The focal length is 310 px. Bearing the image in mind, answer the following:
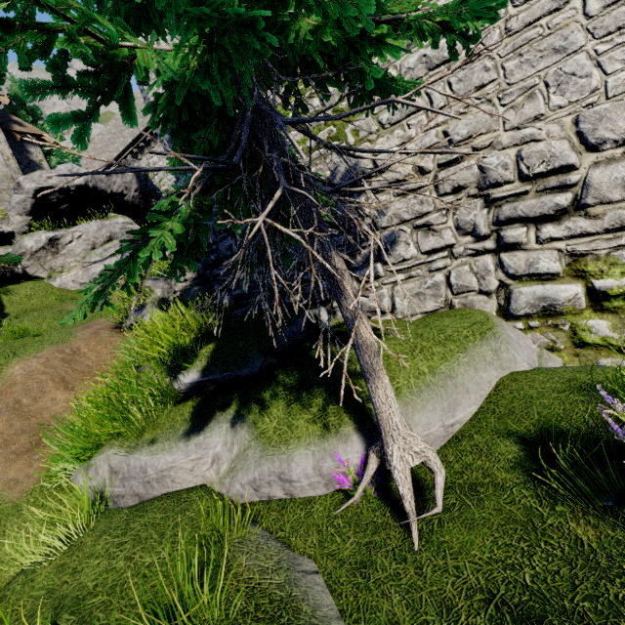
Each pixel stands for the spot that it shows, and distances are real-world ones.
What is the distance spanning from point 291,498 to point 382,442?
1403 mm

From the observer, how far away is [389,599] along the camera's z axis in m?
2.32

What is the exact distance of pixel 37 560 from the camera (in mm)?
3488

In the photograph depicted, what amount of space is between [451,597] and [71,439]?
558 cm

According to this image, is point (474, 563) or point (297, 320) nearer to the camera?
point (474, 563)

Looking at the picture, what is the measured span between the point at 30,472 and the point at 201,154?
5883 mm

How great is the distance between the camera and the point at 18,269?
11875mm

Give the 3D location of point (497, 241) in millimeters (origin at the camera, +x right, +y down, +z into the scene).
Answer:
(2815, -1077, 4754)

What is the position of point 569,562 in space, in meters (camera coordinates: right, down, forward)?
(1.72, 1.67, 2.09)

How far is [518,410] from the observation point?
3.25 meters

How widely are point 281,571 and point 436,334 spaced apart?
324 centimetres

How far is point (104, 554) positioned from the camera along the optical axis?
128 inches

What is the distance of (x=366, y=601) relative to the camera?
2.37 metres

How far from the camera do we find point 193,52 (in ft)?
6.37

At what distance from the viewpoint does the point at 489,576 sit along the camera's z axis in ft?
7.27

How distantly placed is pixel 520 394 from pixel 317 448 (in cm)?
233

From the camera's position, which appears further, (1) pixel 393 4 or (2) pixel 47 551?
(2) pixel 47 551

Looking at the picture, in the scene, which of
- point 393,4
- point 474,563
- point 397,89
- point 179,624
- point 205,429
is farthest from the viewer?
point 205,429

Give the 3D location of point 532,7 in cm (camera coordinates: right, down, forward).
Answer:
(303, -420, 430)

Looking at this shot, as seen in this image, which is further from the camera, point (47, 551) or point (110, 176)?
point (110, 176)

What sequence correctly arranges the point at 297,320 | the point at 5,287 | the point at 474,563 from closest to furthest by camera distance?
the point at 474,563 < the point at 297,320 < the point at 5,287

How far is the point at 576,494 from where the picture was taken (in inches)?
98.3

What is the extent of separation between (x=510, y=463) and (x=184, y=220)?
3463mm
